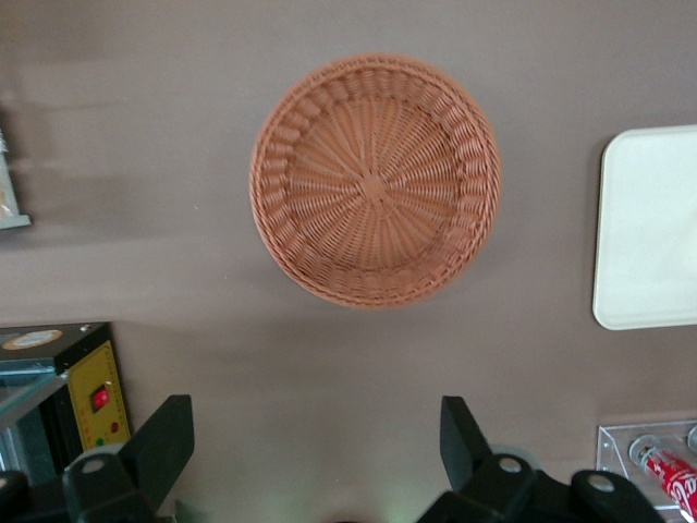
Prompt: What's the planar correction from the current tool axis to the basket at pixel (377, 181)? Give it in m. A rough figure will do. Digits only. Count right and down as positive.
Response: [0.05, -0.10]

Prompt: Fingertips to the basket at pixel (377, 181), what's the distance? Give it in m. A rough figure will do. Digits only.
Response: 0.40

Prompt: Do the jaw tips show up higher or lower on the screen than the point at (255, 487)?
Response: higher

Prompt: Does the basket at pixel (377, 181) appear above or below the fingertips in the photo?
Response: above

